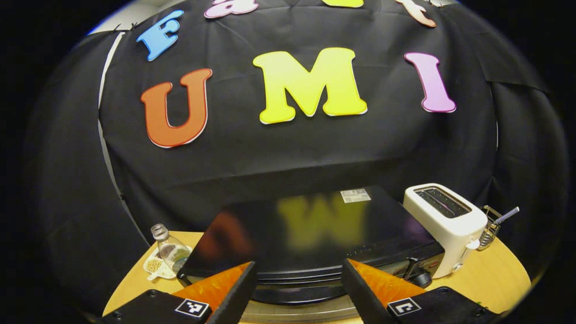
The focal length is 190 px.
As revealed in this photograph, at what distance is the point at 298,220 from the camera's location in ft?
0.824

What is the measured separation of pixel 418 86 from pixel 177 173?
2.969 feet

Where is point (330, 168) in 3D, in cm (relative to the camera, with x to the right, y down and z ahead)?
(13.1, 2.0, 55.8)

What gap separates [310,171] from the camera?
56.3 centimetres

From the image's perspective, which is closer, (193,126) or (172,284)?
(172,284)

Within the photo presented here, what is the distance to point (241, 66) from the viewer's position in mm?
524

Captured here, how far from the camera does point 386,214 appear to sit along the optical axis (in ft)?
0.732

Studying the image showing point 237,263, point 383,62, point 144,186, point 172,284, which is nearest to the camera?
point 237,263

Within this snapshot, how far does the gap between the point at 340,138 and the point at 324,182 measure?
0.163 meters

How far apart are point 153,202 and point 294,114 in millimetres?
662

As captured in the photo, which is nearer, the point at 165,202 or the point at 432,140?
the point at 432,140

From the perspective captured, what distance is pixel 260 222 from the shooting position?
0.260 metres

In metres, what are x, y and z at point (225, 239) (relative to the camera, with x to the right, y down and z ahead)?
(-0.087, 0.116, 0.222)

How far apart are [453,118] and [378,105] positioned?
0.326m

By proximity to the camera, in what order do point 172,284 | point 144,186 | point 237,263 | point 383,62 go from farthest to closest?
point 144,186 → point 383,62 → point 172,284 → point 237,263

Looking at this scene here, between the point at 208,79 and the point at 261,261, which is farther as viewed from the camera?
the point at 208,79

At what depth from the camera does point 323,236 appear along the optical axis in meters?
0.203

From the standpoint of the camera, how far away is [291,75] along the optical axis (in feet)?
1.740

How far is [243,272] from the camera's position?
0.111m

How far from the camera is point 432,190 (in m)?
0.323

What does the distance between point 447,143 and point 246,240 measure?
2.388 ft

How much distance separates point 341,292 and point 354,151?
48.0 cm

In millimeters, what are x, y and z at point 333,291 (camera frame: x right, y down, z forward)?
(41, 138, 131)
